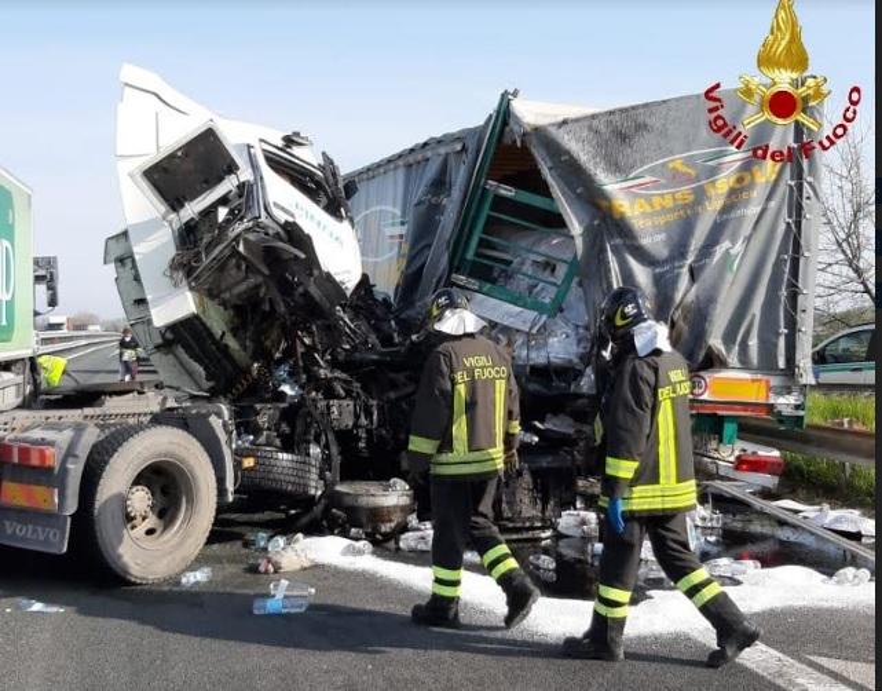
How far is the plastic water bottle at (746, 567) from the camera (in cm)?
565.8
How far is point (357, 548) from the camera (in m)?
6.004
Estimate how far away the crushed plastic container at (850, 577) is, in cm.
535.9
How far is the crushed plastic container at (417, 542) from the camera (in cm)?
628.9
